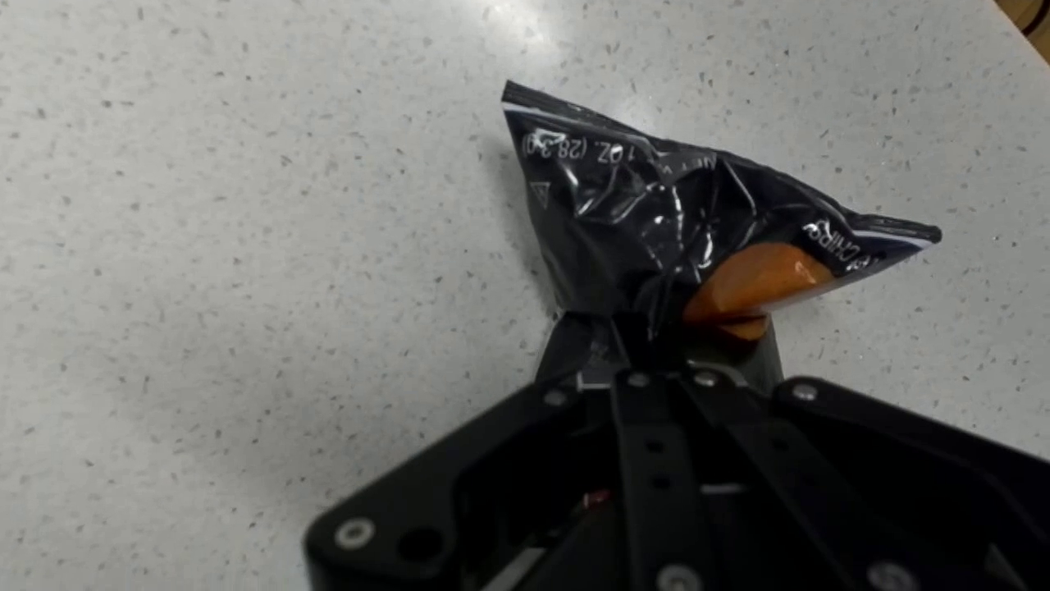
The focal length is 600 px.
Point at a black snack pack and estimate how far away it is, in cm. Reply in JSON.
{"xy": [691, 239], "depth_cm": 15.3}
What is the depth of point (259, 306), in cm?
20.7
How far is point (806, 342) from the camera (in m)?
0.232
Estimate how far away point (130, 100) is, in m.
0.194
